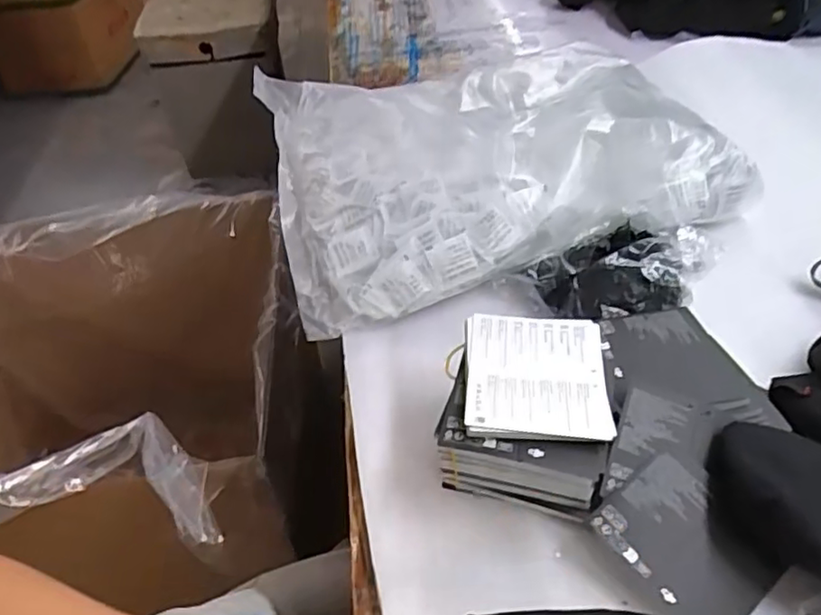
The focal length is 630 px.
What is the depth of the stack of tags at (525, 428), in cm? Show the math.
Opposite edges: (525, 317), (525, 503)
Physical size ≈ 13.0 cm
Size in pixels = 503 - 317 = 186 px
Distance = focal length * physical size / size in pixels = 630 * 13.0 / 186 = 44.0 cm
